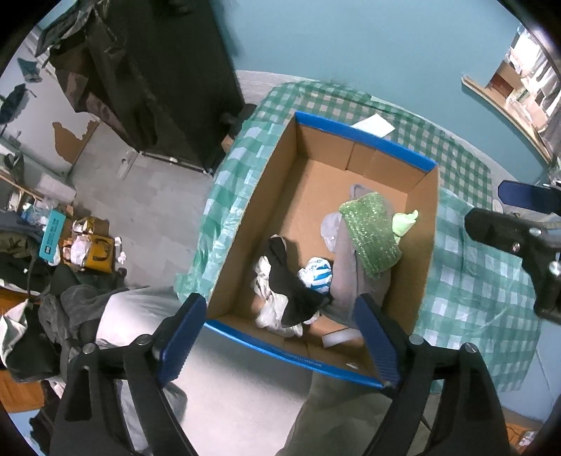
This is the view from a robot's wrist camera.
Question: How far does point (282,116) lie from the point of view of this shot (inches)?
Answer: About 31.9in.

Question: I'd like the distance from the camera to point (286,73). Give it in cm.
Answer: About 79.7cm.

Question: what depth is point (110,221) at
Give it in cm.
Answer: About 121.4cm.

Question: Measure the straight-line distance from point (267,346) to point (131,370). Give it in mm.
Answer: About 187mm.

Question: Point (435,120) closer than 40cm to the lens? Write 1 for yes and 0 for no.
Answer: 0

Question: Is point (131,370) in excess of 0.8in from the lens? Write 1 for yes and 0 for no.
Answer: 1

